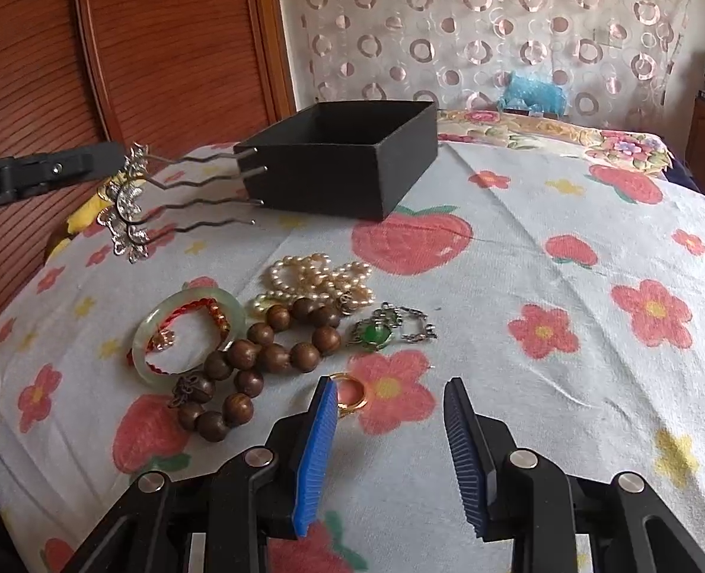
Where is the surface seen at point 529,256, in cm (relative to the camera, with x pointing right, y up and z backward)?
(10.6, 1.9, -20.2)

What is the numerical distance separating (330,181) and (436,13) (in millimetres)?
2018

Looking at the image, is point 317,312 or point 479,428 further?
point 317,312

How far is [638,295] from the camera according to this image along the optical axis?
162 mm

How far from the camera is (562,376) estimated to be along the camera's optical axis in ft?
0.452

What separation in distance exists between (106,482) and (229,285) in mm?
143

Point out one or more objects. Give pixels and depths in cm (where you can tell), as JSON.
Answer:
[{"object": "box", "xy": [345, 166], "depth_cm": 23.2}, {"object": "wooden wardrobe", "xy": [156, 18]}, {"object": "flowered cloth", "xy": [571, 314], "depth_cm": 16.3}, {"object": "green pendant", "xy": [375, 335], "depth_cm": 16.4}, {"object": "silver hair comb", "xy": [129, 213], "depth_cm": 17.5}, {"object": "pearl strand", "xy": [322, 279]}]

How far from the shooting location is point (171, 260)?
0.873 ft

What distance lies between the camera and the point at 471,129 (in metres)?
1.177

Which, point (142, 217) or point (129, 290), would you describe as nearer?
point (129, 290)

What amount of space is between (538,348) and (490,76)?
209.6 centimetres

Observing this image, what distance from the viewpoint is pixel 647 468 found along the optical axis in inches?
3.74

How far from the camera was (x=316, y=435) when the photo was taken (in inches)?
3.39

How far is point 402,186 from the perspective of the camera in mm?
264

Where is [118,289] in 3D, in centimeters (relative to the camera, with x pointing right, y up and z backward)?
(-18.9, -0.1, -25.1)

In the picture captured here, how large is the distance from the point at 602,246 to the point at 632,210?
0.073 metres

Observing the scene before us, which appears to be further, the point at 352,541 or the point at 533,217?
the point at 533,217

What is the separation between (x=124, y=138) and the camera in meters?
0.807
